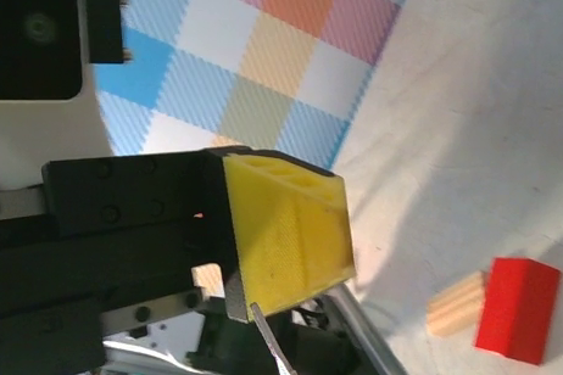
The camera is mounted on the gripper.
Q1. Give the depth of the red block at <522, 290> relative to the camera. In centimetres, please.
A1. 27.8 cm.

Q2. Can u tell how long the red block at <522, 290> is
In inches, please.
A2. 2.3 in.

